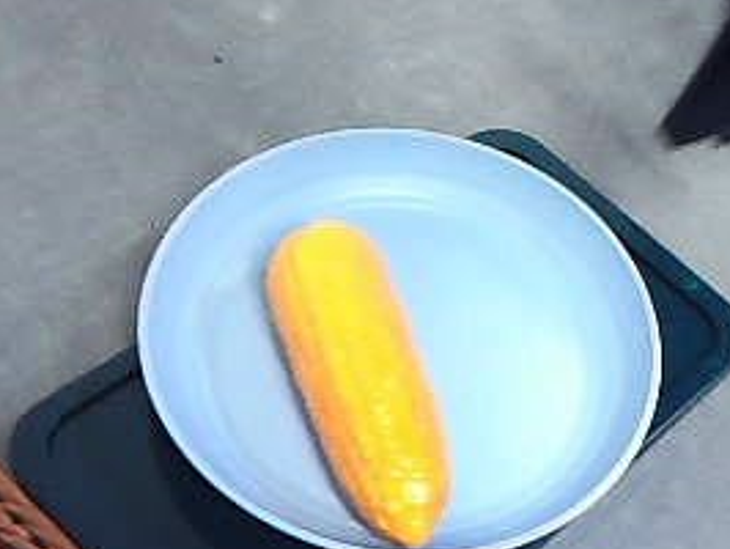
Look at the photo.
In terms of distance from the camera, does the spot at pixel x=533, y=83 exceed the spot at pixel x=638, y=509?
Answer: Yes
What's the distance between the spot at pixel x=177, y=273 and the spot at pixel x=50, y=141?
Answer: 11 centimetres
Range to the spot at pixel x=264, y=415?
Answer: 49 centimetres
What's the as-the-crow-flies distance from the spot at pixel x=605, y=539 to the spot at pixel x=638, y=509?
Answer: 2 centimetres
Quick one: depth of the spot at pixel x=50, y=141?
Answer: 59 centimetres
